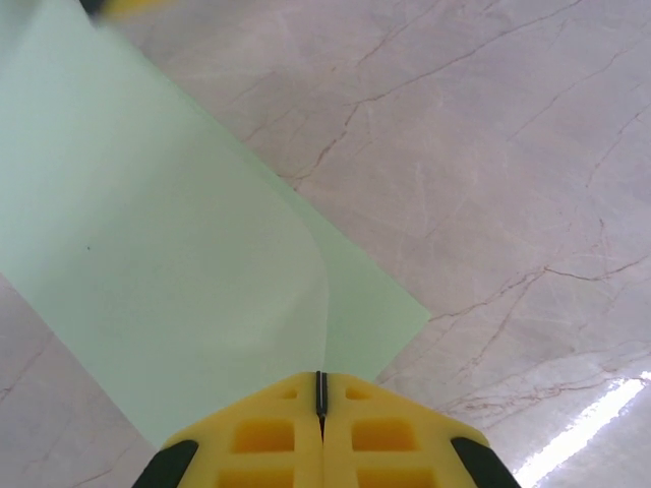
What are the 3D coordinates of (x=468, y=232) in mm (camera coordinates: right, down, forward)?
(50, -4, 135)

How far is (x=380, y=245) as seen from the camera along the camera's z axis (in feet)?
0.45

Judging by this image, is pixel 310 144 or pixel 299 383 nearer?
pixel 299 383

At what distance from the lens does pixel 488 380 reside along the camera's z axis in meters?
0.13

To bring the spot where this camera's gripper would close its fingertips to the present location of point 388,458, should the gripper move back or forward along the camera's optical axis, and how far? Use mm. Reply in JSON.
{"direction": "back", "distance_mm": 35}

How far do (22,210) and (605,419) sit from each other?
0.728 ft

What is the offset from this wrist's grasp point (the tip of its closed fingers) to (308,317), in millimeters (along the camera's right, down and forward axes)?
(-5, -10, 45)

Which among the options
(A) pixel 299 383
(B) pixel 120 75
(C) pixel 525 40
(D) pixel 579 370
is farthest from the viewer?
(B) pixel 120 75

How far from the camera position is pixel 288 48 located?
6.15 inches

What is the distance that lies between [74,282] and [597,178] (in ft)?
0.63

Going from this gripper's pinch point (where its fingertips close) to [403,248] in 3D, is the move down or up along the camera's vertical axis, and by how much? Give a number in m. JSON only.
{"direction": "up", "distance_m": 0.034}

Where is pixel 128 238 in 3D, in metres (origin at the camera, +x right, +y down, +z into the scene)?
(-0.073, -0.003, 0.152)

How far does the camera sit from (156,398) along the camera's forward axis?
0.14 meters

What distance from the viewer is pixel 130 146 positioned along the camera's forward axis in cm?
15.9

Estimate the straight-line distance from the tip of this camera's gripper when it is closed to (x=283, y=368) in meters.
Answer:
0.04

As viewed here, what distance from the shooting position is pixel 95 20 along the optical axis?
0.17m

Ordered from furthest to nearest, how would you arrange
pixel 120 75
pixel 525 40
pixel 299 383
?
1. pixel 120 75
2. pixel 525 40
3. pixel 299 383

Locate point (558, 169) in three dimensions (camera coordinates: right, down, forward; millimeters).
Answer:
(81, -26, 134)

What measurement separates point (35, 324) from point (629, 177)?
0.22 meters

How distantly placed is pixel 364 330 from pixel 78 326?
0.11 m

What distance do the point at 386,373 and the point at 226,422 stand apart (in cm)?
7.5

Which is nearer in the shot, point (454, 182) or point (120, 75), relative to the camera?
point (454, 182)

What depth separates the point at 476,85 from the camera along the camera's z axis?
0.469 feet

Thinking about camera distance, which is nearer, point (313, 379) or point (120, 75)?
point (313, 379)

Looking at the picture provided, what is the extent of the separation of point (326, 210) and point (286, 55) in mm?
65

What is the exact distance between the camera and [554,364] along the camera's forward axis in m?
0.12

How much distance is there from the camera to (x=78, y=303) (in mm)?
150
